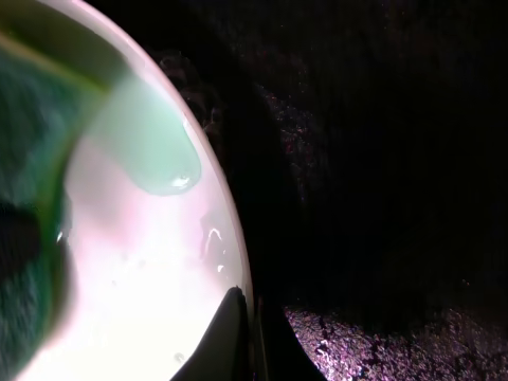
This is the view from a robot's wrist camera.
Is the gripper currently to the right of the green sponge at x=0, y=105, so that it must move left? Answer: yes
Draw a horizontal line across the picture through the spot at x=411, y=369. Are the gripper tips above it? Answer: Yes.
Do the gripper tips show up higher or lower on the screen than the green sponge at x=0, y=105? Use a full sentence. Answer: The gripper tips are lower in the photo.
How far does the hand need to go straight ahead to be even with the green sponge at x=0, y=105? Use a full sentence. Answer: The fingertips would come level with the green sponge at x=0, y=105 after a forward move of 26 mm.
